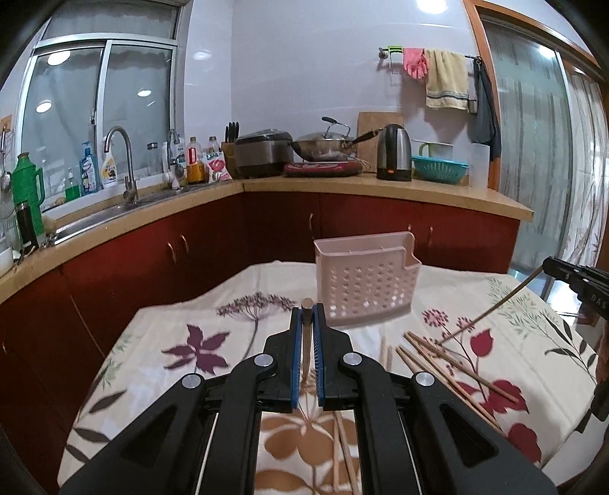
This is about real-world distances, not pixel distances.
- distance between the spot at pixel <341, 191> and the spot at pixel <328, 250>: 44.6 cm.
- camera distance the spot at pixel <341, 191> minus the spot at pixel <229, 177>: -36.1 cm.
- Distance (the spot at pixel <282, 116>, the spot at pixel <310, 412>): 154.5 cm.
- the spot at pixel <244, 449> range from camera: 3.7 cm.
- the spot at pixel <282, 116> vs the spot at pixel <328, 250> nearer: The spot at pixel <328, 250>.
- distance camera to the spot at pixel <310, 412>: 24.8 cm.
